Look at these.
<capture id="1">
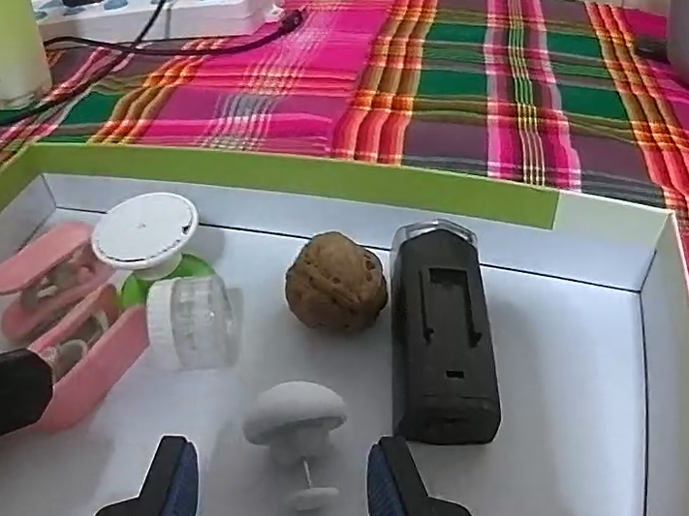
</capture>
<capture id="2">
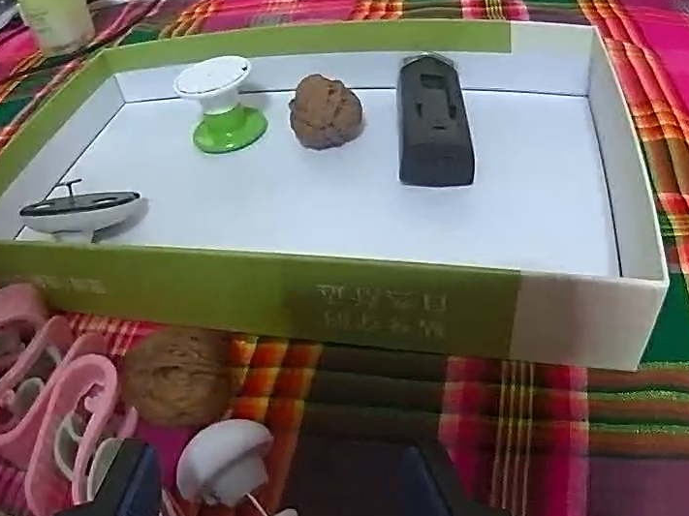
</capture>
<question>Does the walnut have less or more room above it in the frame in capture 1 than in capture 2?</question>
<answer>More</answer>
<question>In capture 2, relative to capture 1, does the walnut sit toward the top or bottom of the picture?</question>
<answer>Top</answer>
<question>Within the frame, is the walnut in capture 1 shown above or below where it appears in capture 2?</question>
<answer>Below</answer>
